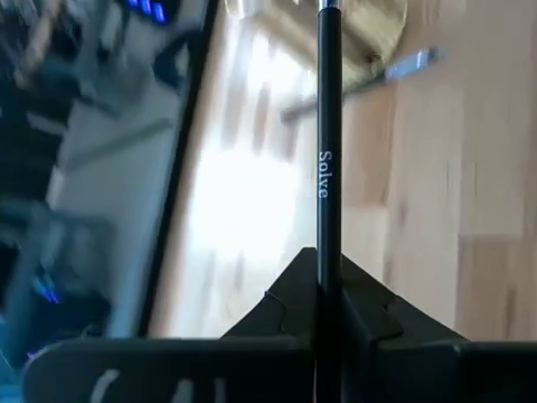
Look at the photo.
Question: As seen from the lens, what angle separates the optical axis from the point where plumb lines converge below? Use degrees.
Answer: ~51°

